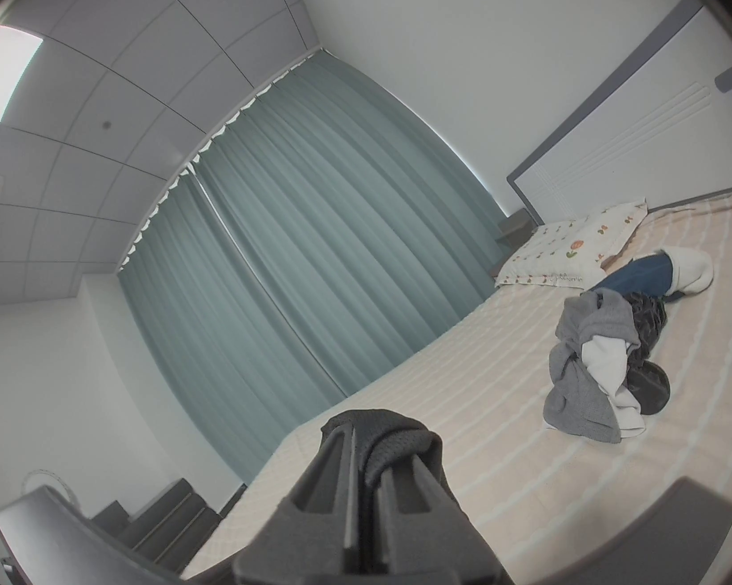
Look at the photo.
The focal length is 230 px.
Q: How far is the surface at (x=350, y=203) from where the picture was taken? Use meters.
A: About 1.58 meters
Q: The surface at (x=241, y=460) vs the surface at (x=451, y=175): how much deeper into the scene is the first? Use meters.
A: About 0.28 meters
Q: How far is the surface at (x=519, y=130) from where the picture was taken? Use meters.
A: About 0.84 meters
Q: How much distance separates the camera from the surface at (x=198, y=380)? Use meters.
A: About 1.79 meters
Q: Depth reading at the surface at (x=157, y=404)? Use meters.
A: About 1.59 meters
